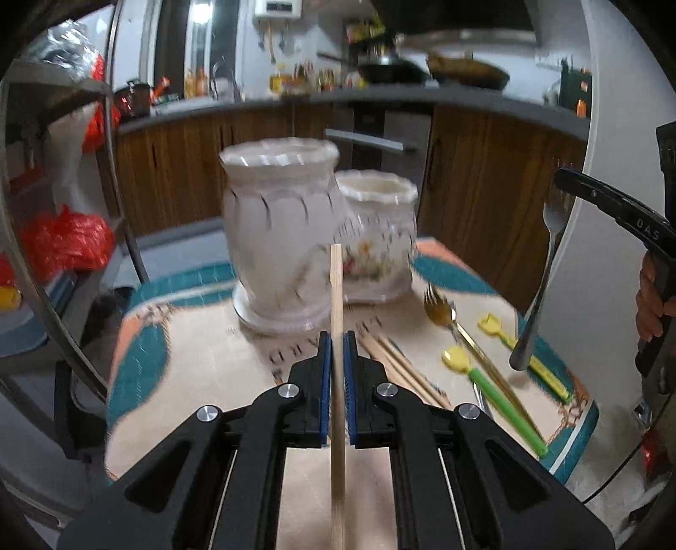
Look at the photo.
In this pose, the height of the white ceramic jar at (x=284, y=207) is 15.0 cm.
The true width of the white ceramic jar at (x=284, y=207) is 8.0 cm.
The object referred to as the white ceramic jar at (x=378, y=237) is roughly 13.2 cm long.
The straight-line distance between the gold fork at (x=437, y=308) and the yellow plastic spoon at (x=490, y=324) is 6.5 cm.
